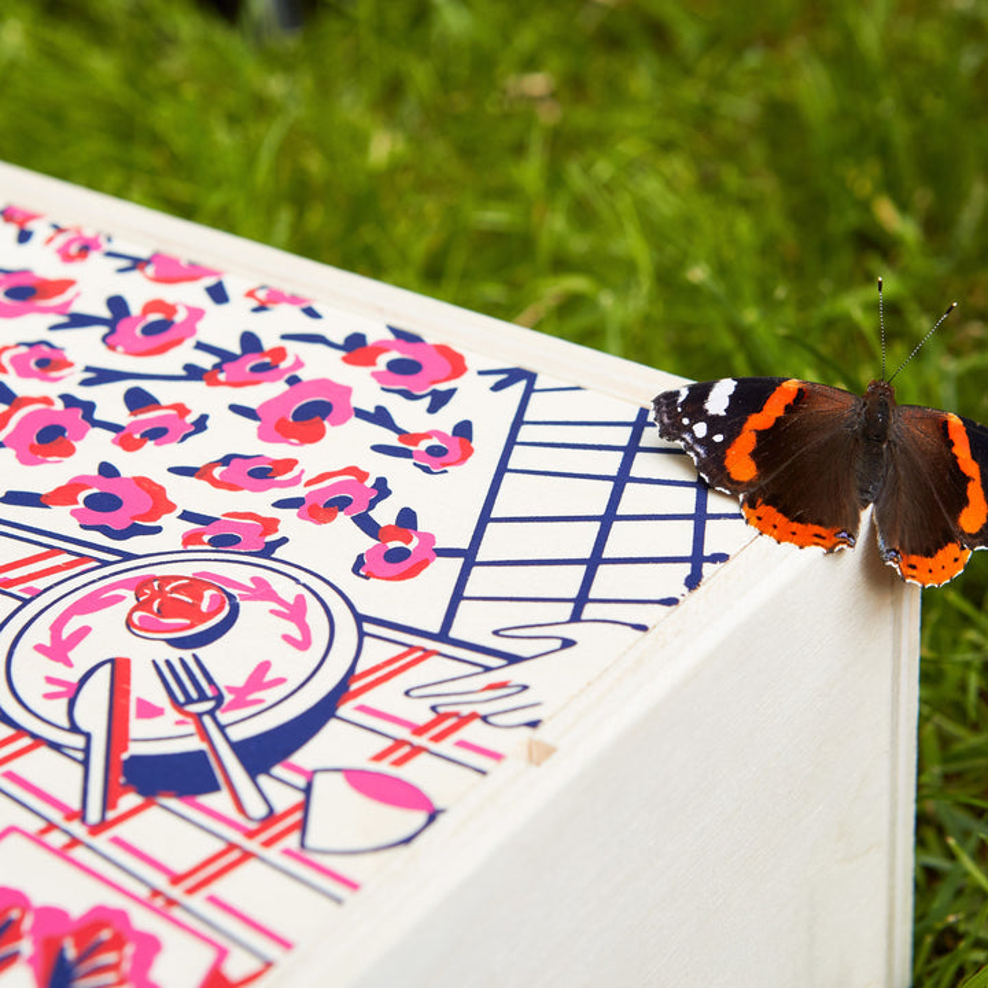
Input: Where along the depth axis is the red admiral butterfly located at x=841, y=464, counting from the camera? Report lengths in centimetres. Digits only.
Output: 29.4
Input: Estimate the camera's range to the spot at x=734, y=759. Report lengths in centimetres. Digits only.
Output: 28.4
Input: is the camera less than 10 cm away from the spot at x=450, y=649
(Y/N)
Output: N
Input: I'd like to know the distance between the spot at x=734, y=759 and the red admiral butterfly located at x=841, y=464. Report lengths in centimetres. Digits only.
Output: 4.8
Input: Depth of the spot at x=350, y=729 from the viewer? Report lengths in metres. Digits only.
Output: 0.265
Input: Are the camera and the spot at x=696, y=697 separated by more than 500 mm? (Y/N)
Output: N
